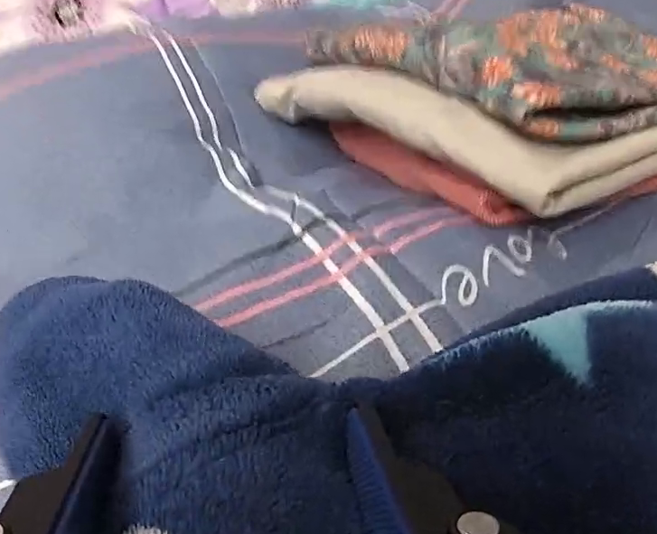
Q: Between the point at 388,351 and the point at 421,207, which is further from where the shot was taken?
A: The point at 421,207.
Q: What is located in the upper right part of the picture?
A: It is a stack of folded fabric items, with a floral-patterned one on top.
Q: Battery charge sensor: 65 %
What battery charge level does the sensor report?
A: 65 %
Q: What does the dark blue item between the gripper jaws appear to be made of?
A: It appears to be made of a soft, plush fleece fabric.
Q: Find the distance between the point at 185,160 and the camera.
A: 0.358 meters.
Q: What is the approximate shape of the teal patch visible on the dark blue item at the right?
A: Roughly triangular
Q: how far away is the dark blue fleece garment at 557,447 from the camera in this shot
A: 0.105 meters.
